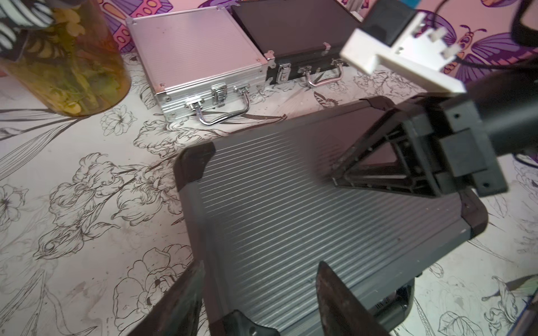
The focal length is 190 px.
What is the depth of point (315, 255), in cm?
17.9
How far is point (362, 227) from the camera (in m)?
0.197
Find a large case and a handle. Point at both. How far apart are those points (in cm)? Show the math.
Large case: pixel (204, 64), depth ≈ 33.3 cm
Handle: pixel (303, 70), depth ≈ 41.8 cm
Offset in the image plane ≈ 19.6 cm
Depth offset = 41.8 - 33.3 = 8.5 cm
Distance = sqrt(offset in the image plane^2 + depth offset^2) = sqrt(19.6^2 + 8.5^2) = 21.4 cm
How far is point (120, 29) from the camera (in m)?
0.401
